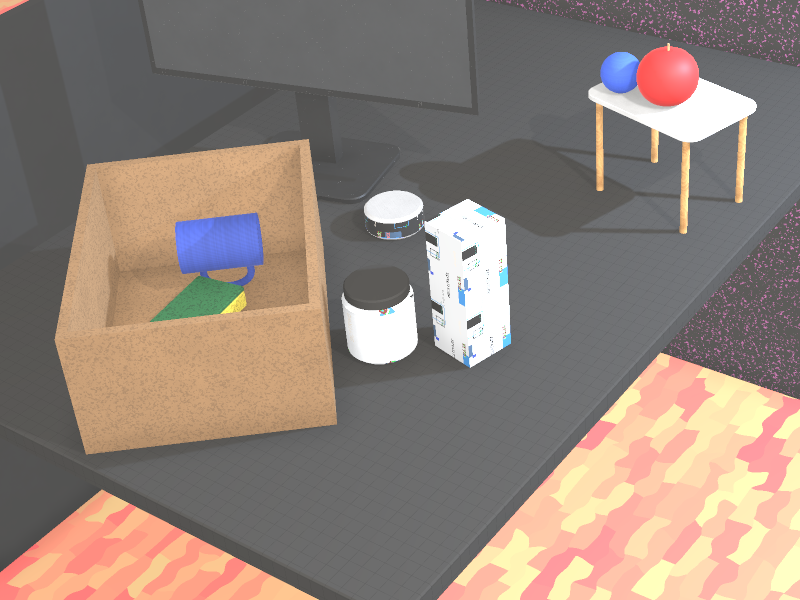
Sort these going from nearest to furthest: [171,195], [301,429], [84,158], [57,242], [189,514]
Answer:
1. [189,514]
2. [301,429]
3. [171,195]
4. [57,242]
5. [84,158]

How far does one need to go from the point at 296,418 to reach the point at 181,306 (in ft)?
0.907

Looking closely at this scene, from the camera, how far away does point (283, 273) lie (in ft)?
6.571

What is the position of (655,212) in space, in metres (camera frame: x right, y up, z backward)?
(0.361, 0.124, -2.056)

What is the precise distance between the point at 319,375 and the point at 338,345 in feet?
0.576

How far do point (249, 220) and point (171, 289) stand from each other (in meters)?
0.163

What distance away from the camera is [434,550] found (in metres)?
1.548

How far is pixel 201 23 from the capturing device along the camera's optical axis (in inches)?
85.31

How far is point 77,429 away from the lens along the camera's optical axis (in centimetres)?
176.6

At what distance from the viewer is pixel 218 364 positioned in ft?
5.471

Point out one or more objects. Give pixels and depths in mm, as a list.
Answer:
- ball (620, 72): 1985 mm
- mug (220, 245): 1911 mm

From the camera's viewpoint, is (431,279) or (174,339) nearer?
(174,339)

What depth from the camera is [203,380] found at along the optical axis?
1.679 meters

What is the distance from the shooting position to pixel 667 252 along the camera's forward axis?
1.972 m

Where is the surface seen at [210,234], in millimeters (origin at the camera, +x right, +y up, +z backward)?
(-249, 86, -1912)

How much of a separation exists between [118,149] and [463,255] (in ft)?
3.191

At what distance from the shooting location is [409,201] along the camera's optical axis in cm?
206.9

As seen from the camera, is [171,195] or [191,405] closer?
[191,405]
